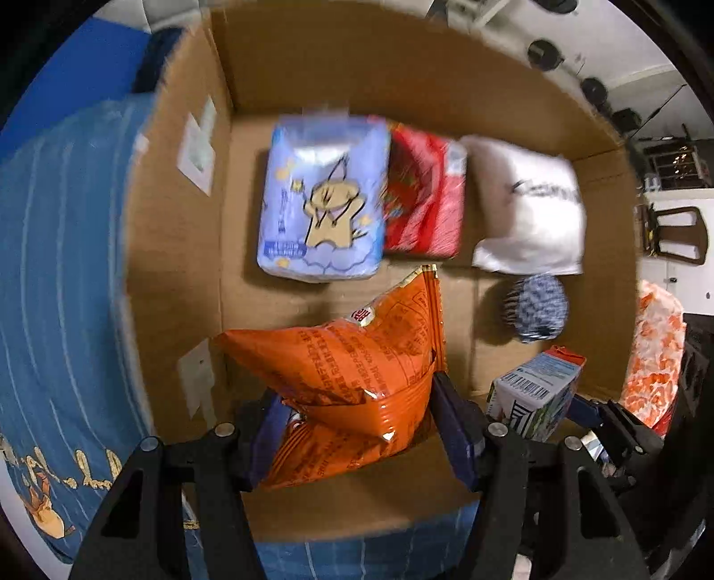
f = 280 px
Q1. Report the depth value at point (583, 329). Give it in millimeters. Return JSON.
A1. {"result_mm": 214}

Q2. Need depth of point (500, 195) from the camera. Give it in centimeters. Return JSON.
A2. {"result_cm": 18.0}

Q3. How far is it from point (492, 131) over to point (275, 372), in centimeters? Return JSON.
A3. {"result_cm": 24.6}

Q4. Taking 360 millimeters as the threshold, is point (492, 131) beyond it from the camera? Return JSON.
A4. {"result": false}

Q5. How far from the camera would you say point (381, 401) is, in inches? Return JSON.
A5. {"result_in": 3.3}

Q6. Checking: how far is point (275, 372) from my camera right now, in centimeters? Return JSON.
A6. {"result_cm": 8.3}

